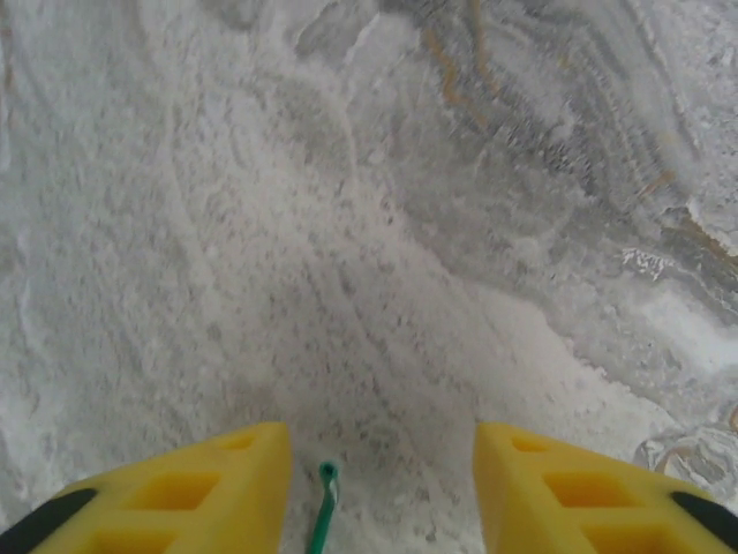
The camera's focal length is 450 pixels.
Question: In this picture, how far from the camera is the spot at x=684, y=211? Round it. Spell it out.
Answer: five inches

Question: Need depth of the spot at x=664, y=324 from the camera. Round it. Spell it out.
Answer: five inches

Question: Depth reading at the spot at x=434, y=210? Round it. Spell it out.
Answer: four inches

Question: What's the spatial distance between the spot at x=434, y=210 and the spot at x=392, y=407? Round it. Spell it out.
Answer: two inches

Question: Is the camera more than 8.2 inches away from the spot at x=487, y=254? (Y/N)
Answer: N

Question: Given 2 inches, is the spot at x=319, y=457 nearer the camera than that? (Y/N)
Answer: N

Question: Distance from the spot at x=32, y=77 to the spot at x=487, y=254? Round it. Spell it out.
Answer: five inches

